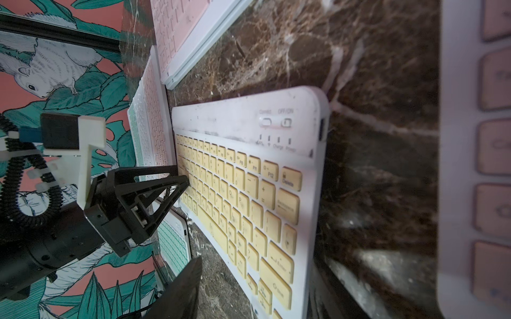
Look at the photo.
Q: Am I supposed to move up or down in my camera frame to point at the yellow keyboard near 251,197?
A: Up.
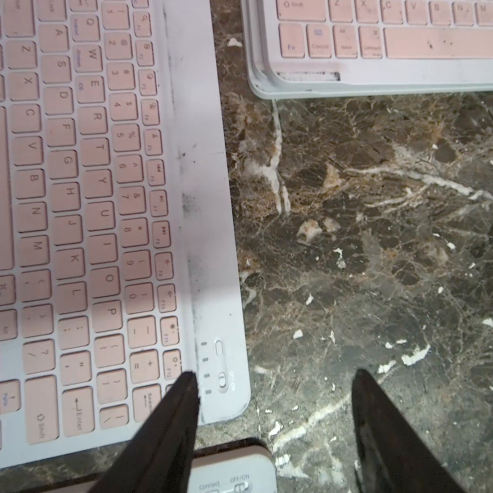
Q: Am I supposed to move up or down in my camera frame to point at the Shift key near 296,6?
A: Up.
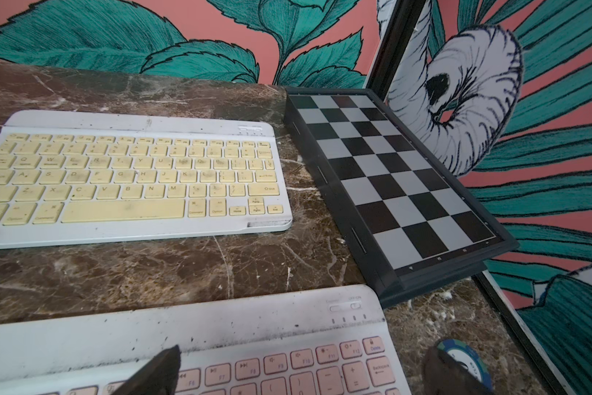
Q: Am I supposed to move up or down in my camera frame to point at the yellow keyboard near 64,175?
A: Up.
